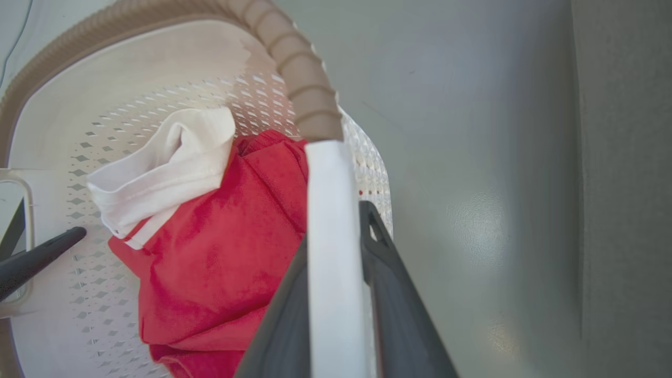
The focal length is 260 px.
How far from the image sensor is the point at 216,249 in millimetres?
158

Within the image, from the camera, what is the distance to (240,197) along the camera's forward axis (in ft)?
0.525

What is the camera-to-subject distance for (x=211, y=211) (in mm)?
160
